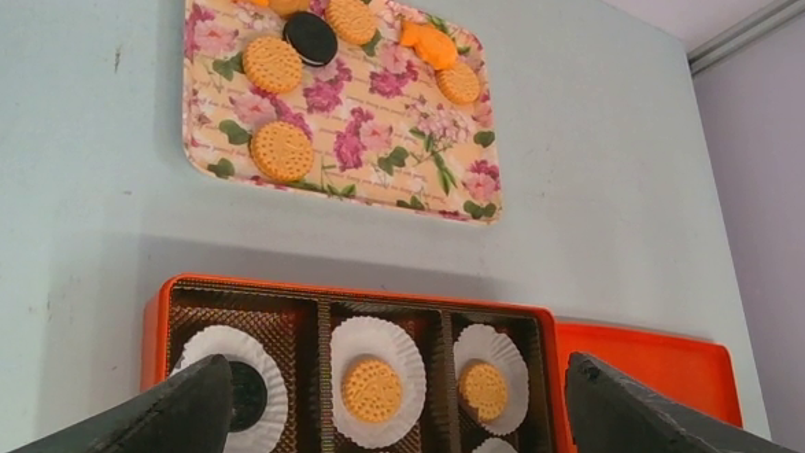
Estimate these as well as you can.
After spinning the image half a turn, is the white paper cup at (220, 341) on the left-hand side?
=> no
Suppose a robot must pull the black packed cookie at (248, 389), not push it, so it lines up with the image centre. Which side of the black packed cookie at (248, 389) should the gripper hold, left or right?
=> right
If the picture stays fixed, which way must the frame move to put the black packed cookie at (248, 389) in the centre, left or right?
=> left
